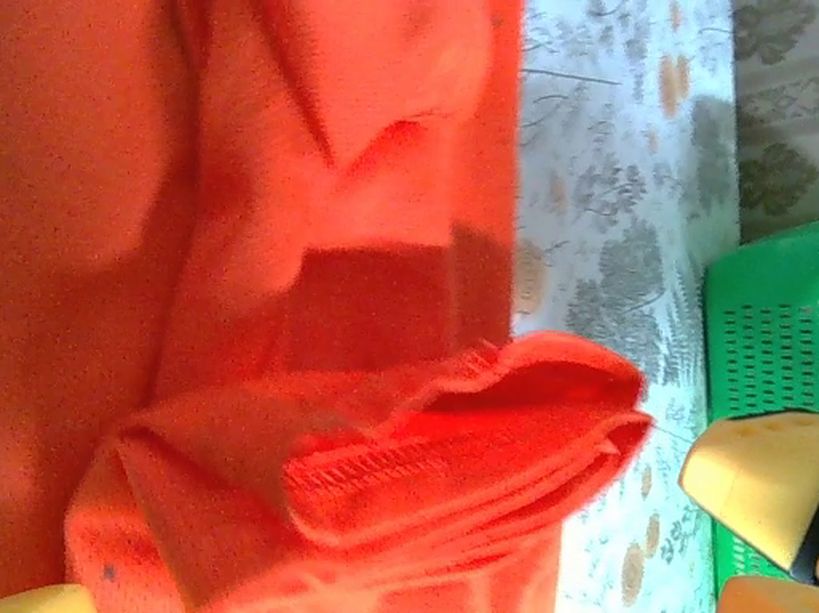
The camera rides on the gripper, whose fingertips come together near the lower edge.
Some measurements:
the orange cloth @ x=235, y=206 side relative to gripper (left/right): Left
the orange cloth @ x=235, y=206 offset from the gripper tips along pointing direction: 5.2 cm
